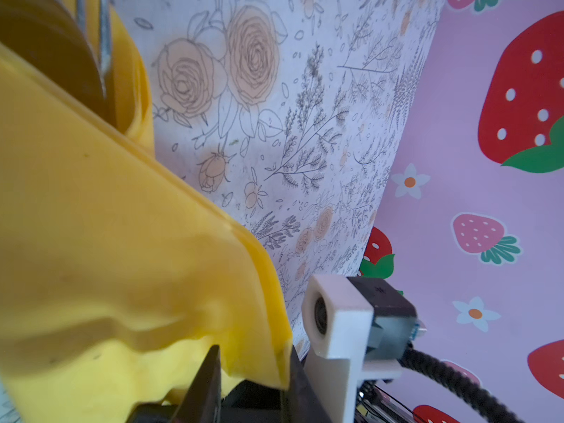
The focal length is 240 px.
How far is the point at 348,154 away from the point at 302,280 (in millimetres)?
140

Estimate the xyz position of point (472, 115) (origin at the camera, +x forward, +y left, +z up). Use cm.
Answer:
(42.8, -30.0, 14.2)

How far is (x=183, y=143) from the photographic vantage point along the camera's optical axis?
102 millimetres

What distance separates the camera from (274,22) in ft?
0.409

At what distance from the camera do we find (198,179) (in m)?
0.114

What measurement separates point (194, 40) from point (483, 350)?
2.126 feet

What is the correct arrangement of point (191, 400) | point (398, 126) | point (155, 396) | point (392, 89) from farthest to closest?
1. point (398, 126)
2. point (392, 89)
3. point (155, 396)
4. point (191, 400)

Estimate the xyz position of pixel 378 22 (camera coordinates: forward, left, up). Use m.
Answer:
(0.221, -0.080, 0.151)

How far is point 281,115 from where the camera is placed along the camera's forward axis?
152mm

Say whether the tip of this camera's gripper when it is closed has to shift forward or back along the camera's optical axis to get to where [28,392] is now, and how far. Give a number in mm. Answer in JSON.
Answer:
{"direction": "back", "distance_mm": 24}

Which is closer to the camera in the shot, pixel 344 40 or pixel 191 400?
pixel 191 400

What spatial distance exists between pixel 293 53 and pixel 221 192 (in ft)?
0.287

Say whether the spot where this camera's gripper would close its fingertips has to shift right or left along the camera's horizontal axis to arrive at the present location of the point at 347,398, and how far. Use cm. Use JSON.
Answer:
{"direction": "right", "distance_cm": 4.5}

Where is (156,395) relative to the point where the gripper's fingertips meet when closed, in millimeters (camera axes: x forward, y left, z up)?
(15, 49, -30)

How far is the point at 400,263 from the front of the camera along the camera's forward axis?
21.42 inches

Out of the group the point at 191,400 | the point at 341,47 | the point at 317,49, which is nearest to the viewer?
the point at 191,400

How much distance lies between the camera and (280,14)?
12.7 cm

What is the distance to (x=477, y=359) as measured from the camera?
0.496 metres

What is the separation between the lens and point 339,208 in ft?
0.985

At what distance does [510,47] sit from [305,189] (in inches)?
15.90

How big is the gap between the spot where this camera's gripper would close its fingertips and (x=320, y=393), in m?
0.073

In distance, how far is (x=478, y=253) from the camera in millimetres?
460

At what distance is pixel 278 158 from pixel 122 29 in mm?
108

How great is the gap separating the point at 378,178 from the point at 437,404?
0.515m

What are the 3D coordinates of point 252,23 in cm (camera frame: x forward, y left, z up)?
(11.4, 1.5, 8.3)

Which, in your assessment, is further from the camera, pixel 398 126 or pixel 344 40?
pixel 398 126

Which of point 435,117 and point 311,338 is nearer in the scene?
point 311,338
